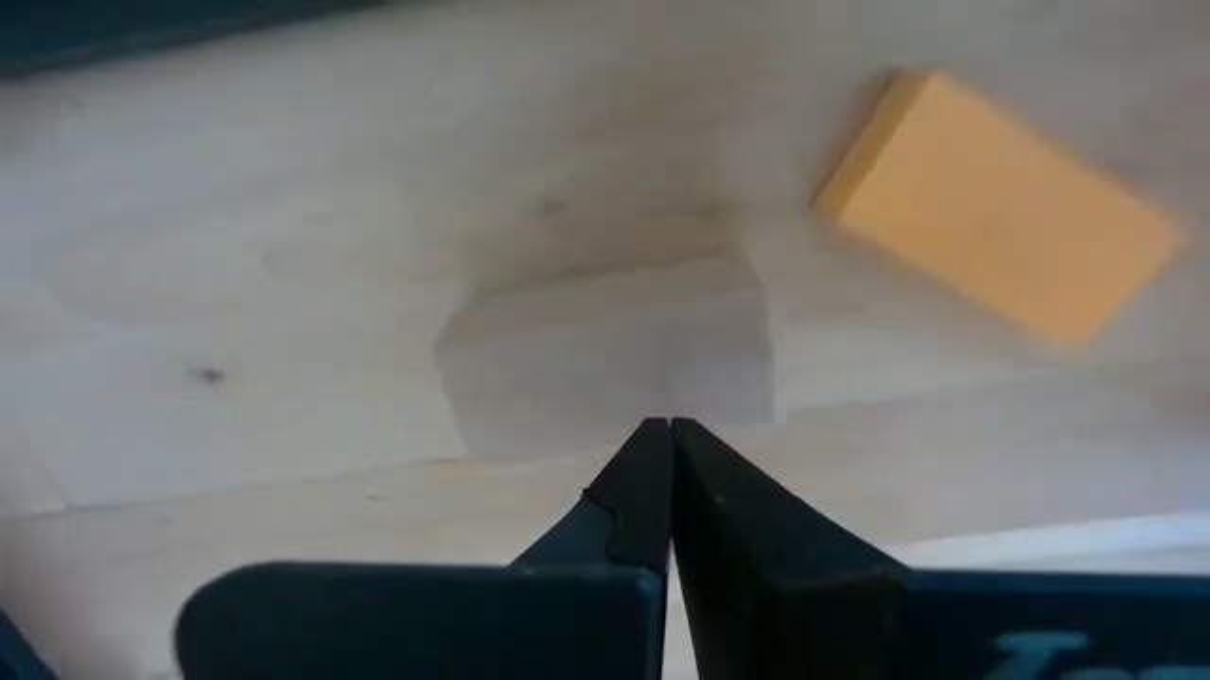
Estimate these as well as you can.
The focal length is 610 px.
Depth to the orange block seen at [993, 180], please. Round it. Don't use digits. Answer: twelve centimetres
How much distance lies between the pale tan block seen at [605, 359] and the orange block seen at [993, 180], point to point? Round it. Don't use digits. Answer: nine centimetres
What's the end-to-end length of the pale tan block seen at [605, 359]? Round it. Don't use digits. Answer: eight centimetres
